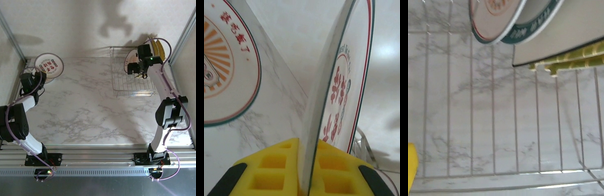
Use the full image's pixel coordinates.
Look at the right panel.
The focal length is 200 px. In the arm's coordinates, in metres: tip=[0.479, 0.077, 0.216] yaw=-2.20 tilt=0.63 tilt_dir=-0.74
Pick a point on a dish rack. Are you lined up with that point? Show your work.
Dish rack: at (502, 121)
Where the gripper would land if lowered vertically: (503, 128)
Gap right in the image: about -0.001 m
Gap up in the image: about 0.009 m
Image right, in the arm's axes = (cos(yaw), sin(yaw)) = (cos(-2.20), sin(-2.20)) = (-0.589, -0.808)
Image up, in the arm's axes = (-sin(yaw), cos(yaw)) = (0.808, -0.589)
Move = gap right * image right + gap up * image up = -0.001 * (-0.589, -0.808) + 0.009 * (0.808, -0.589) = (0.008, -0.004) m
New position = tip + move = (0.479, 0.077) + (0.008, -0.004) = (0.487, 0.073) m
Length of the move = sqrt(0.008^2 + (-0.004)^2) = 0.009 m
Lined up (within 0.02 m)? 0.009 < 0.02, so yes
